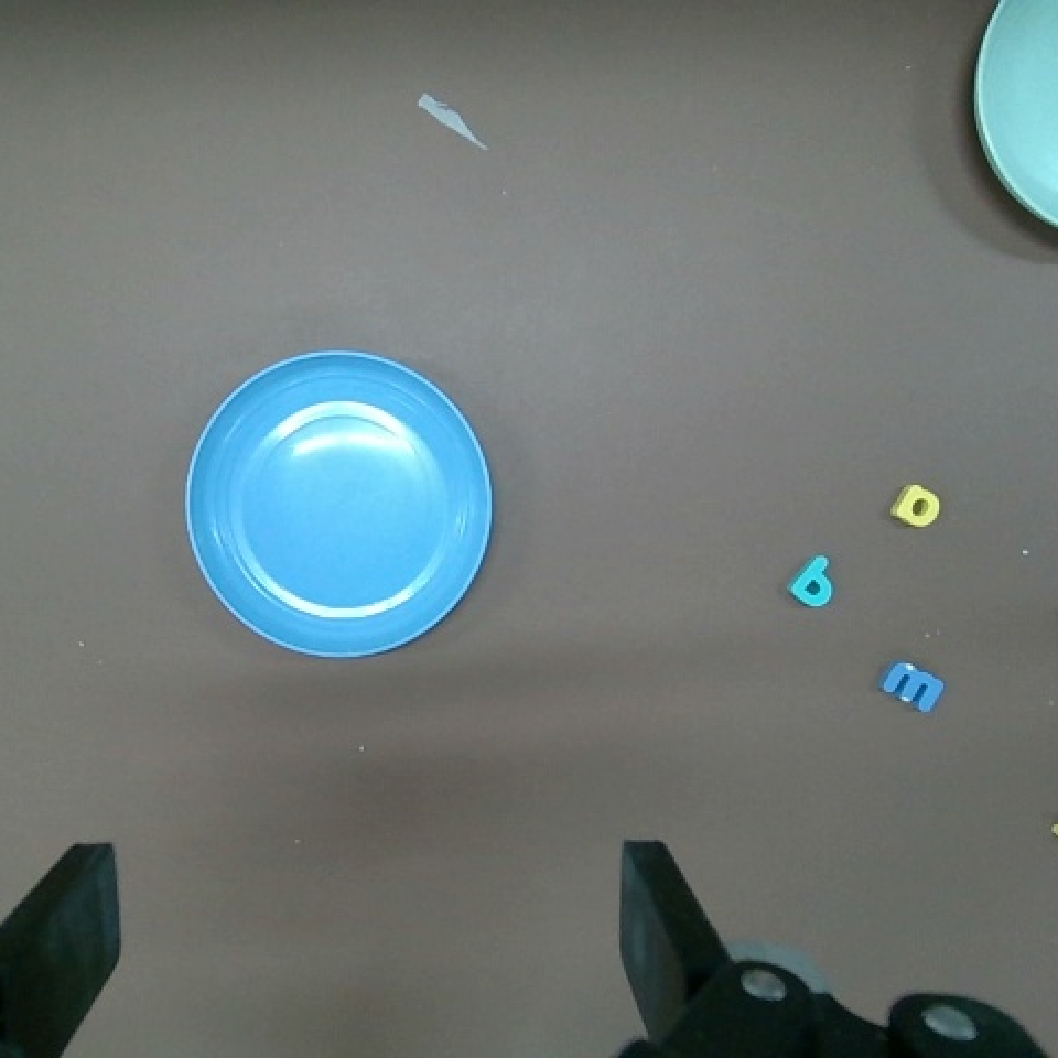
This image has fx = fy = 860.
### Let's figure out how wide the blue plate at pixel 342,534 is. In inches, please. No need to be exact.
About 8 inches

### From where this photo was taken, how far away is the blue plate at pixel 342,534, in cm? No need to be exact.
About 57 centimetres

